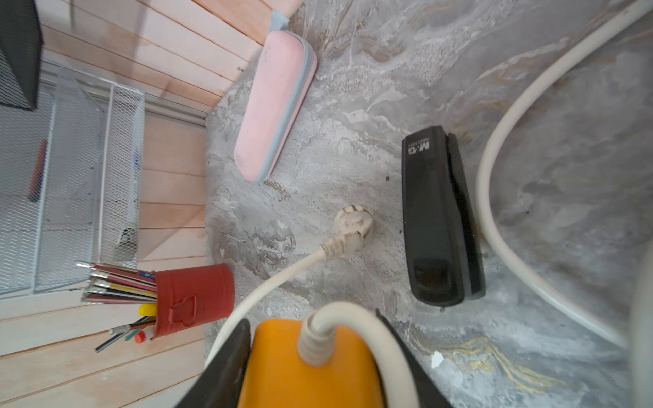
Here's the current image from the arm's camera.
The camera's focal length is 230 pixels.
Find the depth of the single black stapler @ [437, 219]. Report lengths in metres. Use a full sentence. Relative to the camera, the single black stapler @ [437, 219] sits at a depth of 0.132m.
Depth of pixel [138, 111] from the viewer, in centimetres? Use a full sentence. Pixel [138, 111] has a depth from the camera of 43.5cm.
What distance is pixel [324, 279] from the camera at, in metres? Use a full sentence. The distance from the camera to pixel [324, 279] is 0.245m.
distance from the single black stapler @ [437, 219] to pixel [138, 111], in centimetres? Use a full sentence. Measured point to point, the single black stapler @ [437, 219] and pixel [138, 111] are 53.3cm apart.
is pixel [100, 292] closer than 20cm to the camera no
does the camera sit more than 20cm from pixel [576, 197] no
